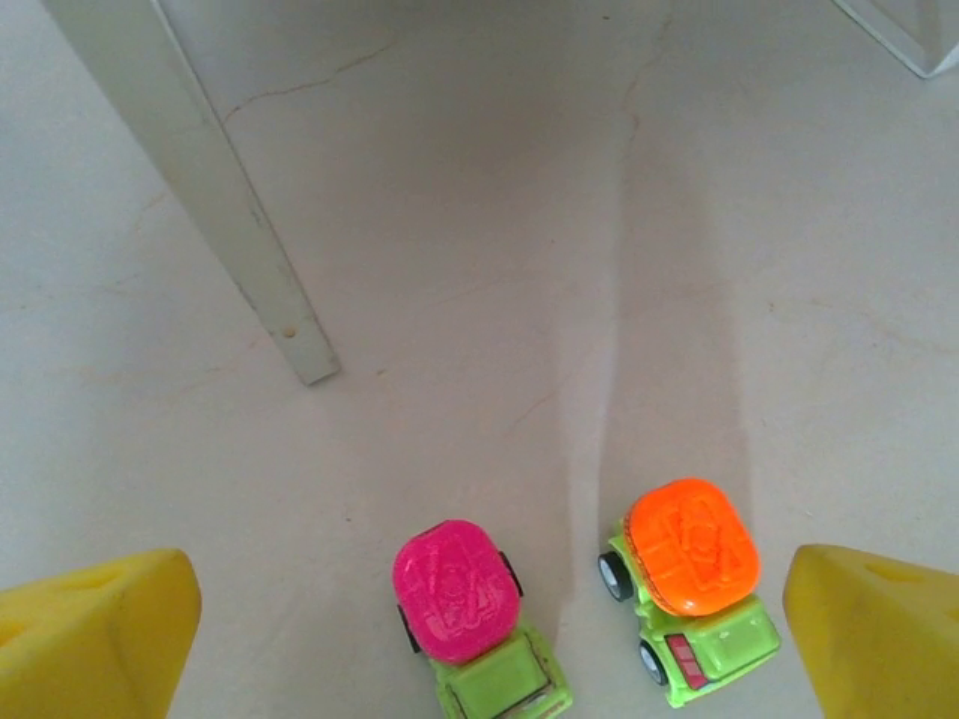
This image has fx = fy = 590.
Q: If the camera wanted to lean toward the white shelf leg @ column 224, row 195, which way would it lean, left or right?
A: Left
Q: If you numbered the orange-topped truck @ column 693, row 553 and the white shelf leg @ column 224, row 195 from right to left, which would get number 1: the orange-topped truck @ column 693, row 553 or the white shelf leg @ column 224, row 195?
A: The orange-topped truck
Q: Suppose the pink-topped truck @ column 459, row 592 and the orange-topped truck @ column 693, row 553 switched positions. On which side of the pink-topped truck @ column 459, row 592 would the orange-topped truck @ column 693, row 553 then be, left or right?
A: Left
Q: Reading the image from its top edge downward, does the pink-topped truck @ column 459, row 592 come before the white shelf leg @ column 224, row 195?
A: No
